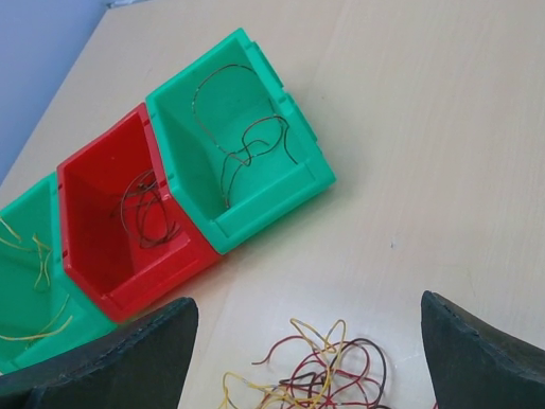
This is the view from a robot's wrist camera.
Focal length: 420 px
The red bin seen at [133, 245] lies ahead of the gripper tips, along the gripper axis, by 21.5 centimetres.
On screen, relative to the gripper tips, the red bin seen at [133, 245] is higher.
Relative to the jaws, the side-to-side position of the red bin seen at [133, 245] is 19.9 centimetres to the left.
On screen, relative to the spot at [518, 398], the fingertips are higher.
